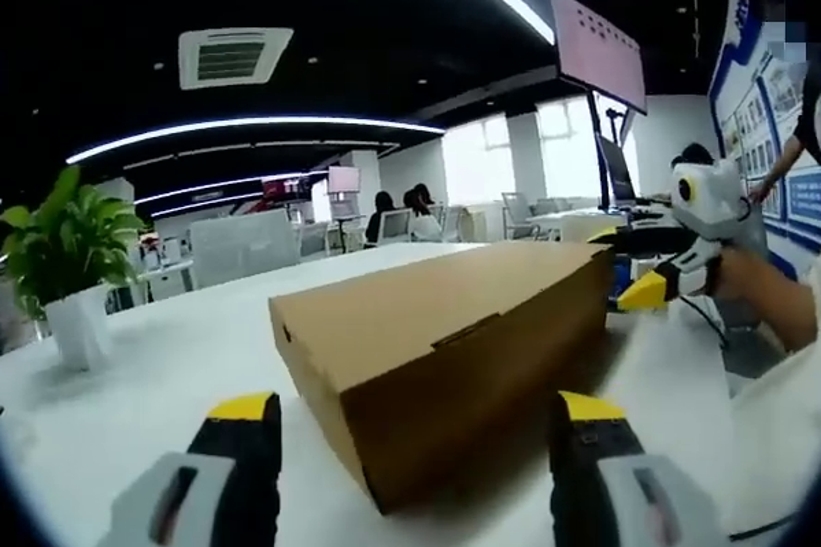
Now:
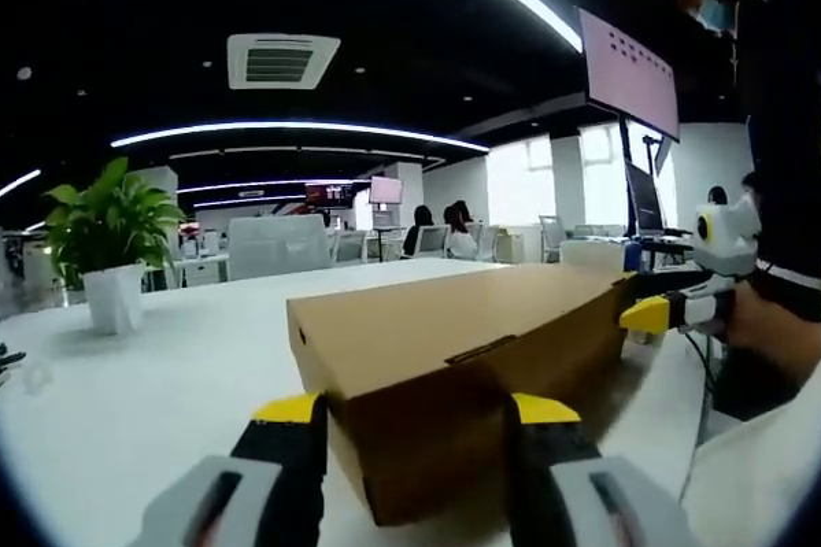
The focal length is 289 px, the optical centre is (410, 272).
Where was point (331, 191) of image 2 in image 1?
[288, 185]
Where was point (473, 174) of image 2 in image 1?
[429, 157]
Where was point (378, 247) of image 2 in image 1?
[340, 237]
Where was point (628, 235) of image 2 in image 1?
[602, 206]
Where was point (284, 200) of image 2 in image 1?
[241, 200]
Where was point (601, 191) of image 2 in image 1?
[560, 165]
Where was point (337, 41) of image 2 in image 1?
[290, 31]
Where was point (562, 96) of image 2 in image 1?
[519, 74]
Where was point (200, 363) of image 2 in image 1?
[183, 394]
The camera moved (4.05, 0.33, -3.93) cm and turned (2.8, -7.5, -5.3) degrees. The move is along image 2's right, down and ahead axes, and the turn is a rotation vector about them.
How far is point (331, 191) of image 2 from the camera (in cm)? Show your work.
In image 1: (288, 185)
Lens distortion: too large to triangulate
Depth ≈ 352.5 cm
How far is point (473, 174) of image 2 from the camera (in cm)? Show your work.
In image 1: (429, 157)
Lens distortion: small
Corrected for the turn = (429, 157) rotated by (-2.8, 7.5, 5.3) degrees = (477, 175)
Parallax in x = 477 − 473 = 4 px, too small to triangulate
Depth ≈ 569.7 cm
